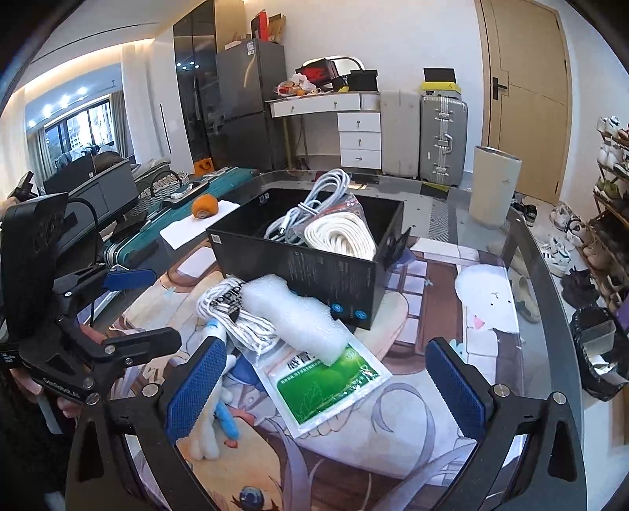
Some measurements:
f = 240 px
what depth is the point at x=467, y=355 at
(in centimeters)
17.2 centimeters
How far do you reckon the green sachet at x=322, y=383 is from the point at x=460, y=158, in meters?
1.817 meters
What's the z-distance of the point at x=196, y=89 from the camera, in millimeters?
1851 millimeters
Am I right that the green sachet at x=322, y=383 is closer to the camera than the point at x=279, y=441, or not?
No
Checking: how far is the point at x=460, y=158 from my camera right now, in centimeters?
140.2 centimeters
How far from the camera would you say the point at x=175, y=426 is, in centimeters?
5.3 centimeters
